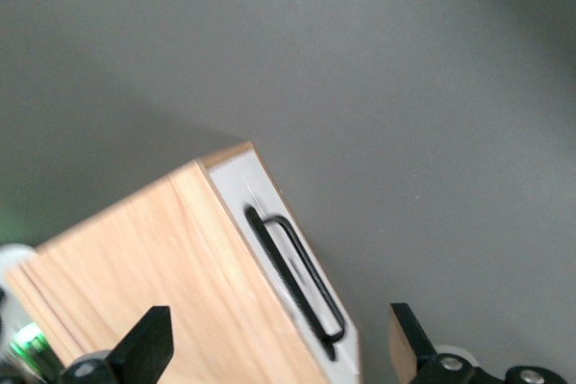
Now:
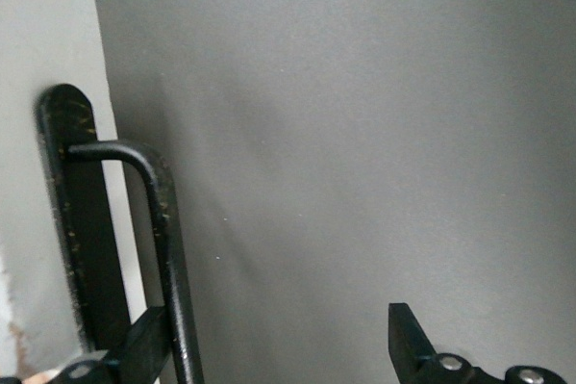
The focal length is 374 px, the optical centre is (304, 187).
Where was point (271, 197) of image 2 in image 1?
[435, 157]
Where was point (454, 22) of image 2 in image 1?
[497, 31]
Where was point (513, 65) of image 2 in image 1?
[537, 38]
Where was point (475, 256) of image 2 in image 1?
[558, 142]
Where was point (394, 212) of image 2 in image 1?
[503, 137]
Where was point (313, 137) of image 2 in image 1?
[446, 118]
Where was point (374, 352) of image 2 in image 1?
[522, 217]
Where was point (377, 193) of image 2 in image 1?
[490, 132]
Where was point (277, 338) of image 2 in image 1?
[465, 229]
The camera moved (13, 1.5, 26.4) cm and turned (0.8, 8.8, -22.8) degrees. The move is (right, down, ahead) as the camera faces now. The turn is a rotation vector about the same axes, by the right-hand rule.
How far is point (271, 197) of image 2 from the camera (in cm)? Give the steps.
Match in image 1: (435, 157)
Lens distortion: small
Corrected for the turn = (435, 157) rotated by (-0.8, -8.8, 22.8) degrees = (375, 203)
Disparity in x = 375 − 271 = 104 px
Pixels from centre = 375 − 304 = 71 px
Depth = (focal length × move right − pixels from centre × move ahead) ÷ disparity = (374 × 13 − 71 × 26.4) ÷ 104 = (4862 − 1874.4) ÷ 104 = 2987.6 ÷ 104 = 28.7 cm
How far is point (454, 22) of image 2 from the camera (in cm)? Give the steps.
Match in image 1: (497, 31)
Lens distortion: small
Corrected for the turn = (497, 31) rotated by (-0.8, -8.8, 22.8) degrees = (469, 117)
Disparity in y = 117 − 22 = 95 px
Pixels from centre = 117 − 187 = -70 px
Depth = (focal length × move down − pixels from centre × move ahead) ÷ disparity = (374 × 1.5 − (-70) × 26.4) ÷ 95 = (561 − (-1848)) ÷ 95 = 2409 ÷ 95 = 25.4 cm
